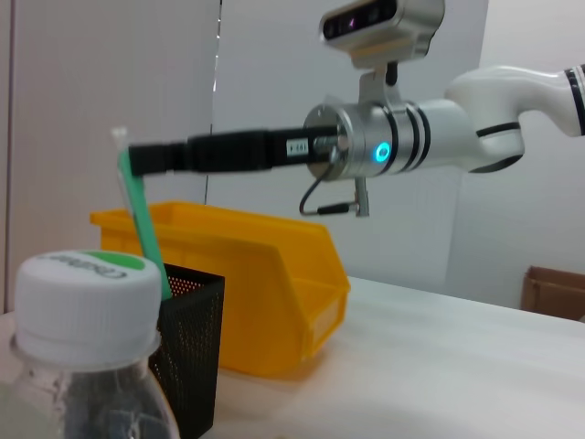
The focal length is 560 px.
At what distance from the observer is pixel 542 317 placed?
0.75 m

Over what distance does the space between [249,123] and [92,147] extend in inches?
12.19

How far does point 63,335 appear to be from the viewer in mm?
119

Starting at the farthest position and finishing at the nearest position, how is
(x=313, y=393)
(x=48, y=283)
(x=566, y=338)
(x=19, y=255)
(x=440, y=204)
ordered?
(x=440, y=204) > (x=566, y=338) > (x=19, y=255) > (x=313, y=393) > (x=48, y=283)

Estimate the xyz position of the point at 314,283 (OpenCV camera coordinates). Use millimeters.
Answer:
(30, 65, 584)

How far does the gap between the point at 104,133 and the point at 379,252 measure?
0.45m

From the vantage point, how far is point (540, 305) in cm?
243.6

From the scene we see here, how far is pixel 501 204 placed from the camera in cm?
246.9

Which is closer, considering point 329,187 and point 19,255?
point 19,255

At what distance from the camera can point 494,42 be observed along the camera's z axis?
235.3cm

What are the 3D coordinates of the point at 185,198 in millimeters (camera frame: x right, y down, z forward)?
(-160, -36, 877)

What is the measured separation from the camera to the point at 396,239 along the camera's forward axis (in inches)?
34.09

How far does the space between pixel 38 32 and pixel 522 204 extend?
2.28 meters

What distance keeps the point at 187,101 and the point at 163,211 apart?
28.1 centimetres

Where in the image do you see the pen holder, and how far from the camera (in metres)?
(187,351), 0.355 metres

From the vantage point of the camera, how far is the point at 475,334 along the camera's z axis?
0.66 m

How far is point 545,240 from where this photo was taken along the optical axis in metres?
2.44

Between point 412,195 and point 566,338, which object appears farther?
point 412,195
